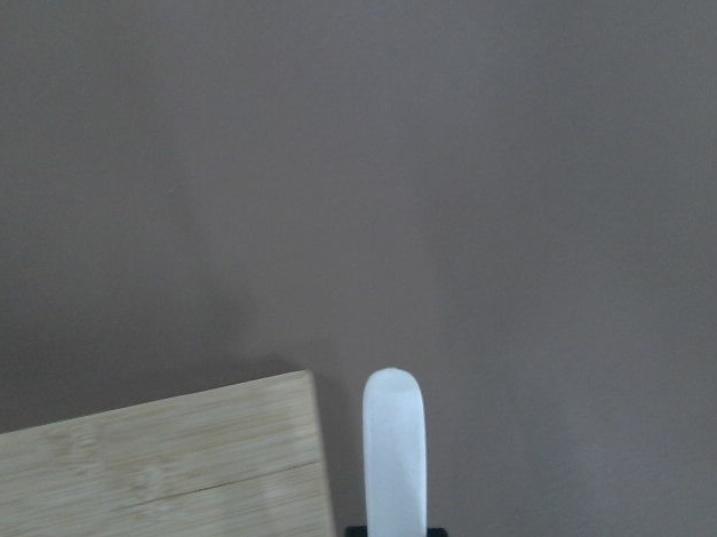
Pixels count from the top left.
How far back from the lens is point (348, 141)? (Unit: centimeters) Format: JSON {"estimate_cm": 28.6}
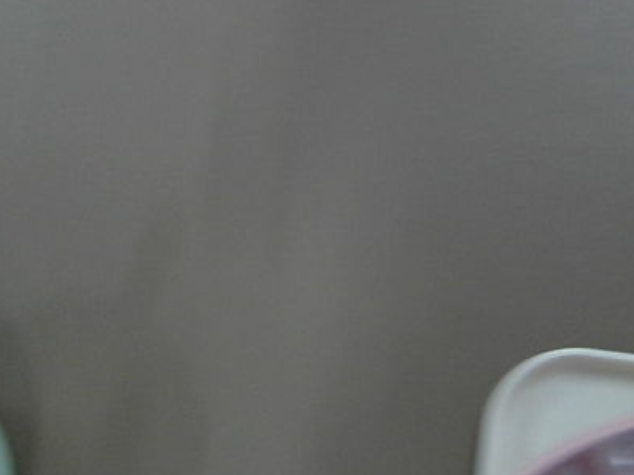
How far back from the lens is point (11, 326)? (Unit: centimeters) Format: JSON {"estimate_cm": 37.1}
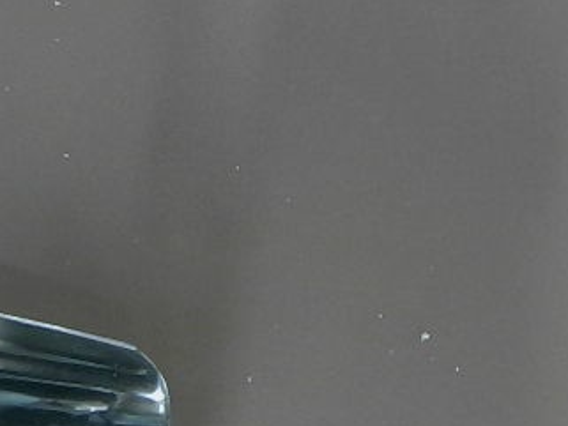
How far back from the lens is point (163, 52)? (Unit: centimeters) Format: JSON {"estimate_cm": 33.3}
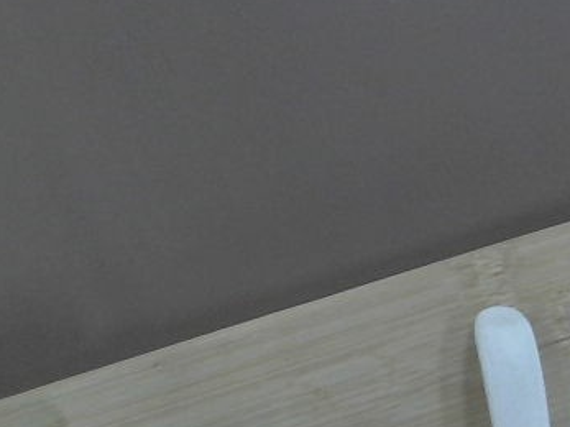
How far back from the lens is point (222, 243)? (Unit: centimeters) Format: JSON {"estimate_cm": 25.1}
